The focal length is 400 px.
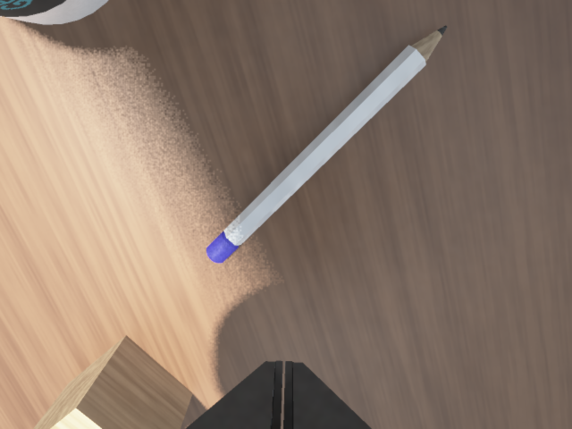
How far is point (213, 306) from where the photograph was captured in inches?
5.50

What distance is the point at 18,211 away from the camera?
131 millimetres

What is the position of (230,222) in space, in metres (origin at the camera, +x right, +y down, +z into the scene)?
(-0.018, 0.002, 0.129)

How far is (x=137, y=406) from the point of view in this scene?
0.129 m

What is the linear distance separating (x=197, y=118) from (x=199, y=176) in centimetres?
1.8

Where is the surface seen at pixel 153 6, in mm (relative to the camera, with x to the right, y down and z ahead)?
(-37, -57, 110)

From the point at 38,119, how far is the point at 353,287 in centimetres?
11.3

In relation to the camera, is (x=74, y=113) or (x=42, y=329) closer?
(x=74, y=113)

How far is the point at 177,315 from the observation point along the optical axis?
0.465 feet

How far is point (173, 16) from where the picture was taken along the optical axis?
0.362 ft

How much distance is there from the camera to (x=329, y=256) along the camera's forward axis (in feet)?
0.433

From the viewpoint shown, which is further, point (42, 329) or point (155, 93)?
point (42, 329)

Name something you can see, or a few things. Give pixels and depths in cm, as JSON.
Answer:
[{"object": "pencil", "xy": [325, 145], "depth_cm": 11.3}, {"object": "cube", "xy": [120, 394], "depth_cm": 12.7}]

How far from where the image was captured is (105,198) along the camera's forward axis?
5.06 inches

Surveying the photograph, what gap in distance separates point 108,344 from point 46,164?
0.224 ft

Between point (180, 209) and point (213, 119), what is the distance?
3.1 cm

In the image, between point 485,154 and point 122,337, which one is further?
point 122,337

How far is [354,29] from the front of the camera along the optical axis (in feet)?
0.360
